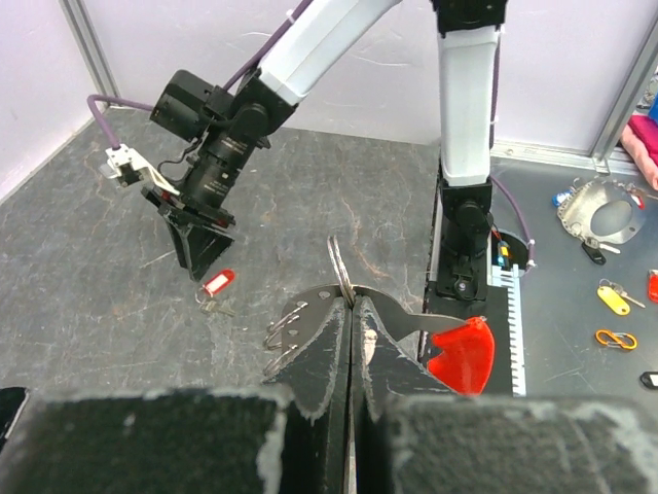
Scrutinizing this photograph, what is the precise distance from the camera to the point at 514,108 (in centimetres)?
79.8

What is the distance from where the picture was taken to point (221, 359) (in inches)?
21.87

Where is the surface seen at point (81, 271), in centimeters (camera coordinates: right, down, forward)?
(-35.4, 3.5, 65.8)

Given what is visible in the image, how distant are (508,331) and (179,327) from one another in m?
0.429

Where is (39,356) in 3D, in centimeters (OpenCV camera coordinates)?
(-35.6, 13.5, 56.6)

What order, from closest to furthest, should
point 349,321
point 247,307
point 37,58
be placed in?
point 349,321 → point 247,307 → point 37,58

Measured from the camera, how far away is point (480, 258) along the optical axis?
2.090 ft

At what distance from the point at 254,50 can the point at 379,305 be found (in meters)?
0.817

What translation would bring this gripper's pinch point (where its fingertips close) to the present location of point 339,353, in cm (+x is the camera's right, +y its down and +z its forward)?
(-0.5, 0.4, -5.1)

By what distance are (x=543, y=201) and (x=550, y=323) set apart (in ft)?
0.841

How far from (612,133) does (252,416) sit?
942 mm

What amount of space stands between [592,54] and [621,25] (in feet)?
0.179

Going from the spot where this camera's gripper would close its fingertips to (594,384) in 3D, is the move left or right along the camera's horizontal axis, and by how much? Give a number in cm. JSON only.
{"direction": "right", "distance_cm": 31.4}

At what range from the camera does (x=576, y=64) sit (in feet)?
2.372

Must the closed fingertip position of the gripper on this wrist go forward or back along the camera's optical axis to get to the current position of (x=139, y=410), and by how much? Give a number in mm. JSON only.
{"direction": "back", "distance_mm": 115}

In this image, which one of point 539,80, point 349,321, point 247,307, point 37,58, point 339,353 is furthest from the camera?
point 37,58

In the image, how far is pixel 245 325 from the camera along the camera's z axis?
58.9 centimetres

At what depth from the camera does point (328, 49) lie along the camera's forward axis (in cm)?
44.5

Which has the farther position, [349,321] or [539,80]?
[539,80]

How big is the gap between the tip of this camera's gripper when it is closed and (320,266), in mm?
505

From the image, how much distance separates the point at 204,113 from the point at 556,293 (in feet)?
1.708

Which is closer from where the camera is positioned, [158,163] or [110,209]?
[110,209]

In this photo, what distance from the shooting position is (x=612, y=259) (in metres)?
0.648

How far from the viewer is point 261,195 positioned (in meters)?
0.767

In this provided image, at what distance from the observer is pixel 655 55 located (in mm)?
679

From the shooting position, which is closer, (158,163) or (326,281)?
(326,281)

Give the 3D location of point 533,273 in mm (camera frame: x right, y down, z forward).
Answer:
(301, 39, 635)
